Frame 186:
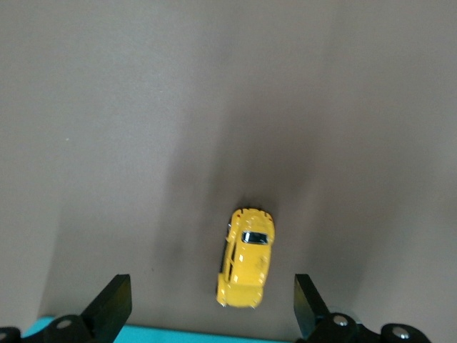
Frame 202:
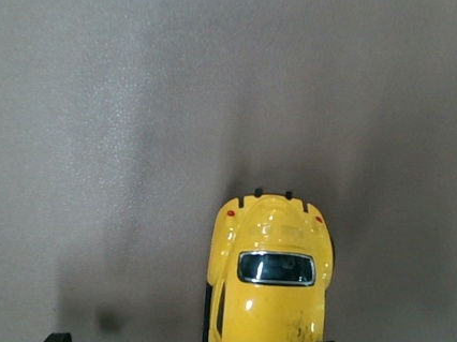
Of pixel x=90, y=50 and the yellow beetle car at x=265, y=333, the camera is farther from pixel x=90, y=50.
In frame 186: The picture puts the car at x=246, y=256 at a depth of 26.0 cm.
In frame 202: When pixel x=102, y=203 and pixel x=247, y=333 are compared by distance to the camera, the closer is pixel x=247, y=333.
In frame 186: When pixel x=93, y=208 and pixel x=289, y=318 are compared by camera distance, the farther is pixel x=289, y=318.
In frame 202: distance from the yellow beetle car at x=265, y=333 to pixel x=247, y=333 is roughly 0.6 cm
